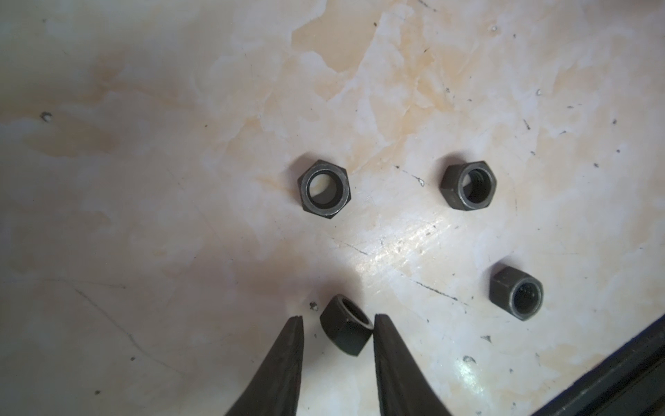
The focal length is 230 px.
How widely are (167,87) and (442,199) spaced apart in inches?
5.13

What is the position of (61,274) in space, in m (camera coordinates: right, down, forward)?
(-0.106, 0.028, 0.090)

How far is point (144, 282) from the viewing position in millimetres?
95

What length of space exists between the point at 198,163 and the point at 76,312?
0.238ft

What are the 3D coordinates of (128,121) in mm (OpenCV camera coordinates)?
(-81, -28, 91)

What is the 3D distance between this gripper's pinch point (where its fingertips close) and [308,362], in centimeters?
2.8

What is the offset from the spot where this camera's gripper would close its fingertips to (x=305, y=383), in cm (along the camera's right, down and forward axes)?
(-1.3, 3.1, 1.5)

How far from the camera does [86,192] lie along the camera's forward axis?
0.295ft

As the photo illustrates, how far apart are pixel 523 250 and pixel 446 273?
0.05 m

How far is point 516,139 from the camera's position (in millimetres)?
122

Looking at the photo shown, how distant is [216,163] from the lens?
9.8 cm

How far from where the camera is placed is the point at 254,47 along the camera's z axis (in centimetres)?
9.8

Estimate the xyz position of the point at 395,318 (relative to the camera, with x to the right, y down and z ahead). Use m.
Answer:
(0.030, 0.056, 0.116)

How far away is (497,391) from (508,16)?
0.19 meters

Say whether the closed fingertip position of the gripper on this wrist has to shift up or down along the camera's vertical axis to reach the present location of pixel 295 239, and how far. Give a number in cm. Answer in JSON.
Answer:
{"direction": "up", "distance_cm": 3.4}

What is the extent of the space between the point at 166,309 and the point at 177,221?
0.115 ft

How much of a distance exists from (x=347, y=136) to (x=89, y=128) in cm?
10.2

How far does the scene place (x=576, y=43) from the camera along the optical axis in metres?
0.12

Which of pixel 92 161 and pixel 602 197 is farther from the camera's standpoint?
pixel 602 197

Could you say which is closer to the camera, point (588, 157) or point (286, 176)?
point (286, 176)

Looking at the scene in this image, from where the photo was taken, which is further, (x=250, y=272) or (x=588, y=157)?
(x=588, y=157)

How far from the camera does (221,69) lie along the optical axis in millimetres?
96

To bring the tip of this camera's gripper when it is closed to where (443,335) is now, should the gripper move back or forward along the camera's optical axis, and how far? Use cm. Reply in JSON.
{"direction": "forward", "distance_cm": 2.7}

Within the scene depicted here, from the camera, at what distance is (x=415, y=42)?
4.32 inches

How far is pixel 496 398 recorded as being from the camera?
0.423 ft
